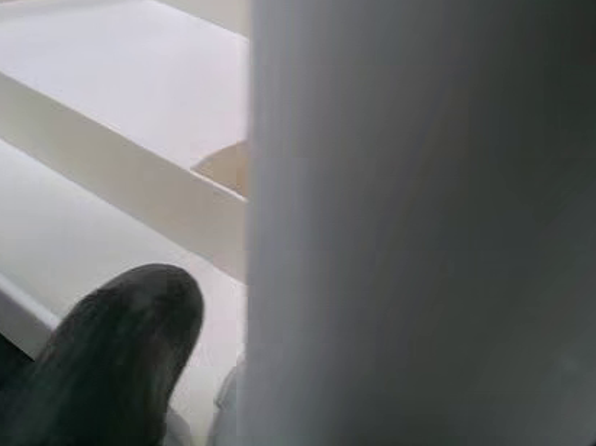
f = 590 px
The distance between the lens and pixel (70, 393) is 2.3 in.
The z-distance from the camera to pixel (535, 183) is 1.8 in.
From where the picture was taken, pixel (116, 235) is about 6.2 in away.
